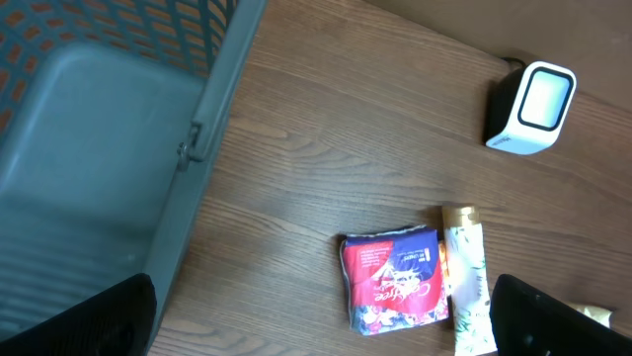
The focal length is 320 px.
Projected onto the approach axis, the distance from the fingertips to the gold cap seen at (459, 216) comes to 11.9 inches.
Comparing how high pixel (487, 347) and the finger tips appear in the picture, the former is lower.
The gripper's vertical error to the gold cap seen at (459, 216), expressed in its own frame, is 6.6 inches down.
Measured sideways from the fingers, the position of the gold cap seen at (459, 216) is 7.7 inches to the right.
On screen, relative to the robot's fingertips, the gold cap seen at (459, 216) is higher.
